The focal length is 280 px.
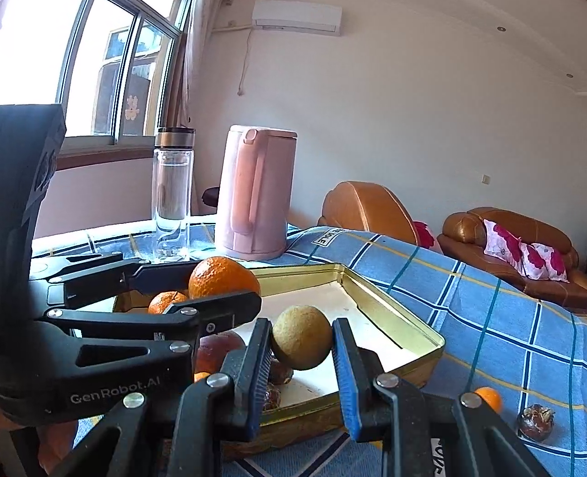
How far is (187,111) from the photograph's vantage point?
6.795 feet

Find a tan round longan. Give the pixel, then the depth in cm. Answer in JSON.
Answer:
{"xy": [301, 337], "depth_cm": 10.4}

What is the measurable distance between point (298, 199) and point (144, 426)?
100.70 inches

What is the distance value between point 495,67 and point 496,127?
27.65 inches

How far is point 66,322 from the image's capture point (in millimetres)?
81

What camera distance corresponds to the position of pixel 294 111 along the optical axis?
7.649 ft

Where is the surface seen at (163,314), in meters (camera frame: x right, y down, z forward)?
(-0.054, 0.031, 0.106)

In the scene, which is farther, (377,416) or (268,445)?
(268,445)

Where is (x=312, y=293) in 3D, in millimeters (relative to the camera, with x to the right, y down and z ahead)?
(24, 72, 364)

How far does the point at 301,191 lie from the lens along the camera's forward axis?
2.55m

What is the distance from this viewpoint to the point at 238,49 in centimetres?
216.2

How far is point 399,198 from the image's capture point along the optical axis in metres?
2.49

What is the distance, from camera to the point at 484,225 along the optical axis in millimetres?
2116

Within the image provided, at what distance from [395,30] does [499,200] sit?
79.52 inches

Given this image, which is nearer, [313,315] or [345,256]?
[313,315]

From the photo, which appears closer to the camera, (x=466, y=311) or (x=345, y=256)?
(x=466, y=311)

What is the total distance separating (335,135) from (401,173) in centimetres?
69.9

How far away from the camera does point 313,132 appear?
2.38 metres

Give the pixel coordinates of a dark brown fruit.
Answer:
[536,422]
